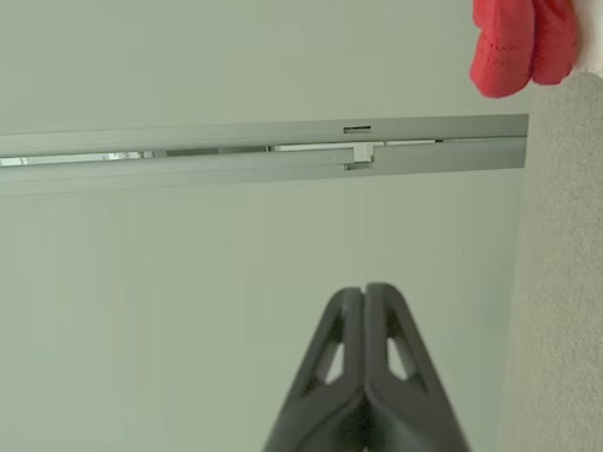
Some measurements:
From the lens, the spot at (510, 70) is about 8.3 in away.
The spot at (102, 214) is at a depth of 30.0 in.
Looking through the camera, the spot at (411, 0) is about 26.7 in away.
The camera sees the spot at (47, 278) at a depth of 31.5 in.
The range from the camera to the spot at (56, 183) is 29.3 in.
